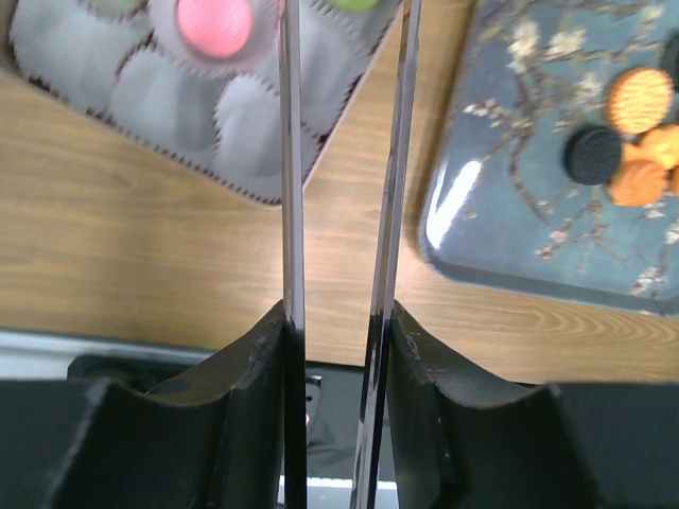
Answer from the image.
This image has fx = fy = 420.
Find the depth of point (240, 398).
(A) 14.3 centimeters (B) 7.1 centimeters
(B)
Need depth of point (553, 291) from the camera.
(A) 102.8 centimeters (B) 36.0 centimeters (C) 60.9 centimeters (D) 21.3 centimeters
(B)
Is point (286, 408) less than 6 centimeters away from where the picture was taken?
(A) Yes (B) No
(B)
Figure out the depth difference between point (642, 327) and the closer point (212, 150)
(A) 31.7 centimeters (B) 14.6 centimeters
(B)
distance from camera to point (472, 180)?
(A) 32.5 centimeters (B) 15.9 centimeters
(A)
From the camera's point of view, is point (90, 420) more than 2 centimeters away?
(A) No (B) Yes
(B)
